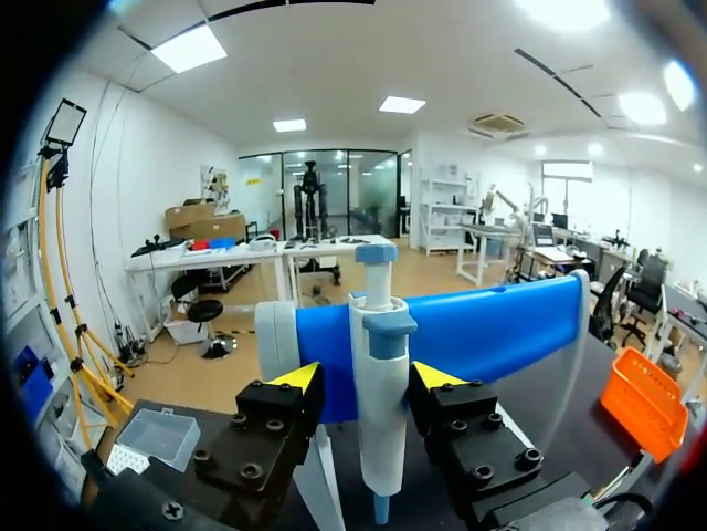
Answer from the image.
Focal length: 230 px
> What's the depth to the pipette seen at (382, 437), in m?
approximately 0.09 metres
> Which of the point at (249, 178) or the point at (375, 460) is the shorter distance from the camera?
the point at (375, 460)
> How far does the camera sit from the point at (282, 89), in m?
approximately 2.17 metres
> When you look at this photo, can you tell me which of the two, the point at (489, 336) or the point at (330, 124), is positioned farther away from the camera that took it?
the point at (330, 124)
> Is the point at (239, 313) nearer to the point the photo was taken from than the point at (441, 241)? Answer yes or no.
yes
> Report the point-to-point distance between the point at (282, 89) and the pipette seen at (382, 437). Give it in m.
approximately 3.44 metres
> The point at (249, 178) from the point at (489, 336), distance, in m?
approximately 6.06 metres
